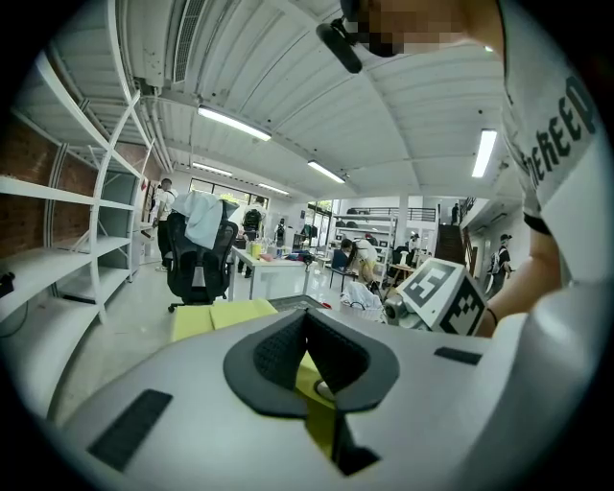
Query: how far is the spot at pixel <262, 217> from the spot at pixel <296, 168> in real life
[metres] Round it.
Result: 2.1m
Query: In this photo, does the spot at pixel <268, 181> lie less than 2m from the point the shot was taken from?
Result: no
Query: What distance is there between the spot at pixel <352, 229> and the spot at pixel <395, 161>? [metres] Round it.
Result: 2.3m
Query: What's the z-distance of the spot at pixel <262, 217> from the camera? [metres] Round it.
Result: 2.6m
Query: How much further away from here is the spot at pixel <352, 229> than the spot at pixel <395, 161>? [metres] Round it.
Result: 1.8m
